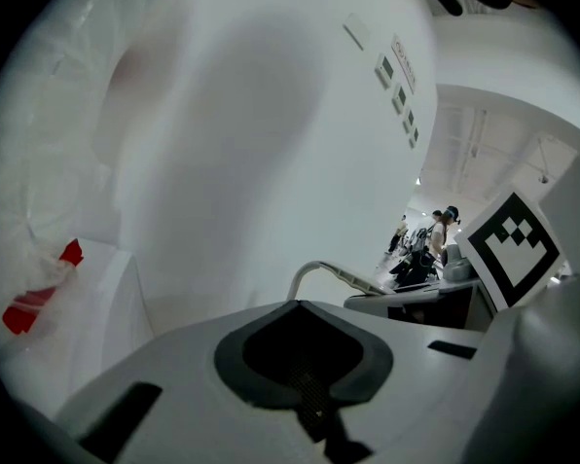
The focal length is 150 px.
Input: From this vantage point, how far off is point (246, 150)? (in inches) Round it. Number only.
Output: 8
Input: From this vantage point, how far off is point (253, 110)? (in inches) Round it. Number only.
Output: 7
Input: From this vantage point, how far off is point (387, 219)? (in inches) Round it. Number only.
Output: 27
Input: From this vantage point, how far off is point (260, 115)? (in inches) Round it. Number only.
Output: 8
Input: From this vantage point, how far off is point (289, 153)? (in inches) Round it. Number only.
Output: 10
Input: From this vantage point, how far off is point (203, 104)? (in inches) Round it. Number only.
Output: 6
